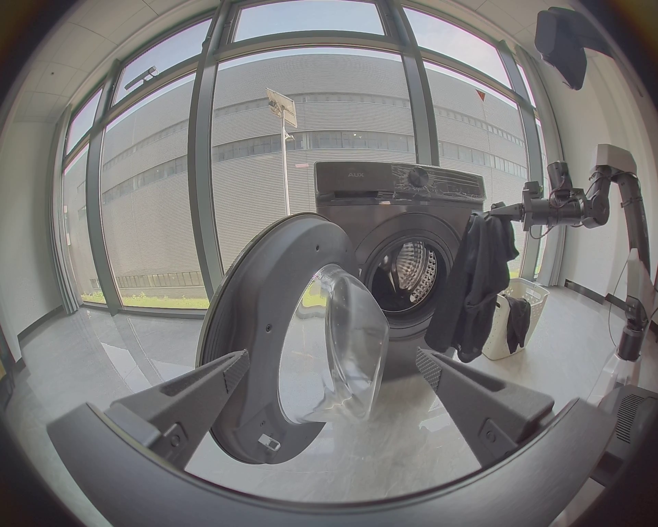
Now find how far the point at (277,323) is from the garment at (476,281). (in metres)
0.389 meters or so.
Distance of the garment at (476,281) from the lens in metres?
Estimated at 0.308 meters.
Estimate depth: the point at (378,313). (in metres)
Maybe 0.355 meters.
